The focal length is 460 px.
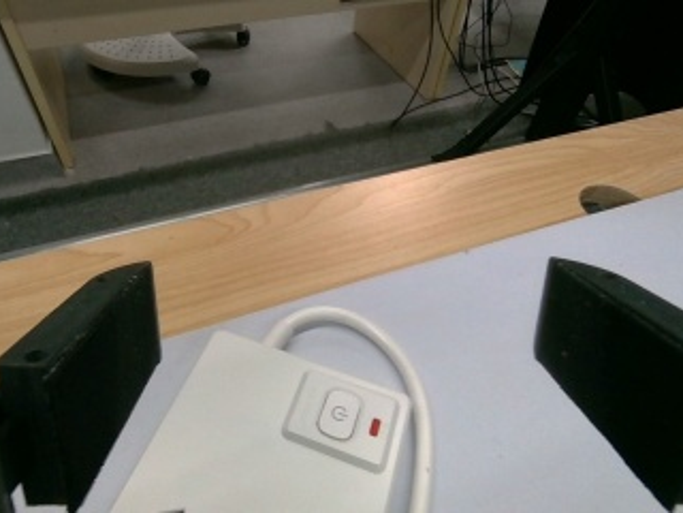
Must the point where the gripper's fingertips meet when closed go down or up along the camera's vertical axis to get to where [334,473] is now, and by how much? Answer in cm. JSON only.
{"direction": "down", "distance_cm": 6.8}

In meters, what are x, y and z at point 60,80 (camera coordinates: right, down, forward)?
(-0.930, -0.585, 1.445)

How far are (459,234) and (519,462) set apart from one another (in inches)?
6.05

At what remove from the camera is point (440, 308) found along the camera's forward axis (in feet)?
0.801

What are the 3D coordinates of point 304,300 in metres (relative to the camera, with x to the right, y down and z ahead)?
(-0.019, 0.022, 0.234)

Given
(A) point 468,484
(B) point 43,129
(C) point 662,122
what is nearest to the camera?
(A) point 468,484

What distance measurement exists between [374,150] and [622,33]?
64.6 centimetres

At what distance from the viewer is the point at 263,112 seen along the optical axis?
4.881 ft

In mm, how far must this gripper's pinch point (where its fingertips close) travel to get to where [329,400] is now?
77

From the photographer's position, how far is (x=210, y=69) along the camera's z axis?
164.9 centimetres

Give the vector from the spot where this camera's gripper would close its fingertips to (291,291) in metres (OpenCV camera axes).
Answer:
(-0.028, 0.013, 0.154)

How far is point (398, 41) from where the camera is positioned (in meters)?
1.641

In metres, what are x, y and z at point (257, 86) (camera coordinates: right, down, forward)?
(-0.296, -0.591, 1.590)

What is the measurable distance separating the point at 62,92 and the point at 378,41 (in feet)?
3.692

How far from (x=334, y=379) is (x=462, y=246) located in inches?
6.23

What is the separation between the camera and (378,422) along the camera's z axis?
0.173 m

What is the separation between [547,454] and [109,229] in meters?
1.137

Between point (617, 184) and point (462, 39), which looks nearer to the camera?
point (617, 184)

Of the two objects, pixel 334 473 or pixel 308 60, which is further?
pixel 308 60

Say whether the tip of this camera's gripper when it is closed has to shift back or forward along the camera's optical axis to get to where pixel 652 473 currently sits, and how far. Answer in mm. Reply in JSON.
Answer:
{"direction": "back", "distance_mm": 37}

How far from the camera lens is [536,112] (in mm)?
1419

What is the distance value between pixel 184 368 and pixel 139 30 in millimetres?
1111

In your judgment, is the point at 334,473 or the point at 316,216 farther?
the point at 316,216

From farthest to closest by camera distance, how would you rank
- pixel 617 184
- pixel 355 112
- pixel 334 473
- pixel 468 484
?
pixel 355 112, pixel 617 184, pixel 468 484, pixel 334 473

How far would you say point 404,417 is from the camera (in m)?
0.177

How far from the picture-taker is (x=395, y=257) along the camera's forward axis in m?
0.294

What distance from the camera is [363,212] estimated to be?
31.8cm
